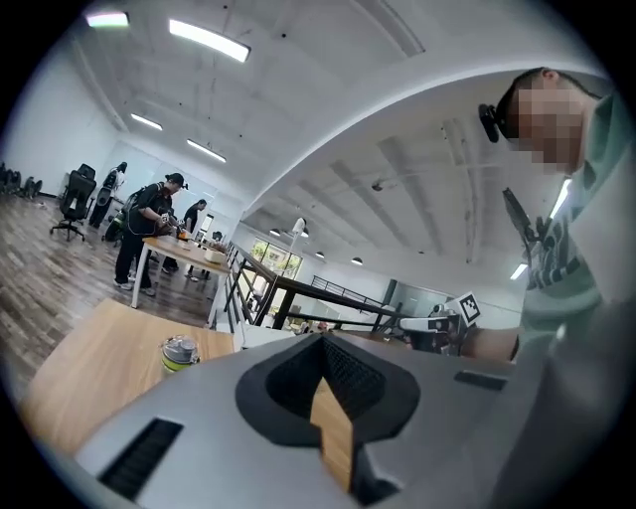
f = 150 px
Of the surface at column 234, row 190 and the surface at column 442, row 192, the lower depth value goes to the surface at column 442, row 192.
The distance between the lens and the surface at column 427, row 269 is 5.21 m.
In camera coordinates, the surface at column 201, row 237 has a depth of 2.82 m.
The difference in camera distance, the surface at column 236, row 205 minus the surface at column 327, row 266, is -2.68 m.
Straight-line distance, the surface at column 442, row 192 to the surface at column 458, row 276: 3.82 m.
